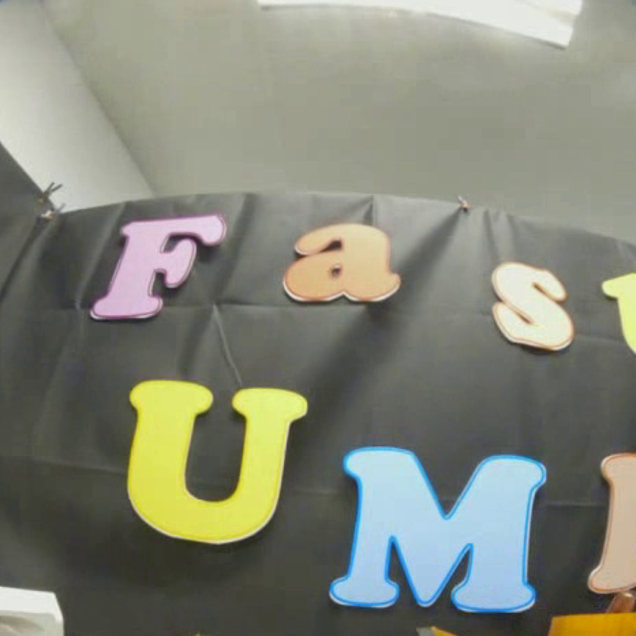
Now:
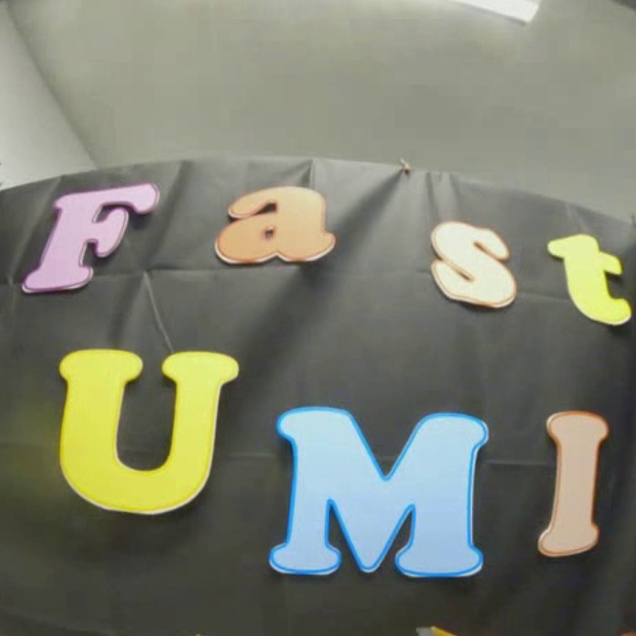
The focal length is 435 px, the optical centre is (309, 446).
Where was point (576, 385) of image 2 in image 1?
[630, 427]
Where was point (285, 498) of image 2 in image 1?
[349, 533]
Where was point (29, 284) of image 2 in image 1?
[97, 311]
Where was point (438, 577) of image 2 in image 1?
[492, 613]
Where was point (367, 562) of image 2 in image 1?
[425, 597]
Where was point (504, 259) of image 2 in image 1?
[561, 301]
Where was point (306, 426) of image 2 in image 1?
[371, 465]
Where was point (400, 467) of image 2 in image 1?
[461, 506]
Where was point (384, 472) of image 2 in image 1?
[445, 511]
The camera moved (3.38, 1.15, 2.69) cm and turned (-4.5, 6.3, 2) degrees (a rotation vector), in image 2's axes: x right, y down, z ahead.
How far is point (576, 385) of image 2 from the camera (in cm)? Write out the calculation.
In image 1: (630, 427)
Lens distortion: too large to triangulate
Depth ≈ 77.5 cm
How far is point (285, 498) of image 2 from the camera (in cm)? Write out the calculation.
In image 1: (349, 533)
Lens distortion: too large to triangulate
Depth ≈ 73.4 cm
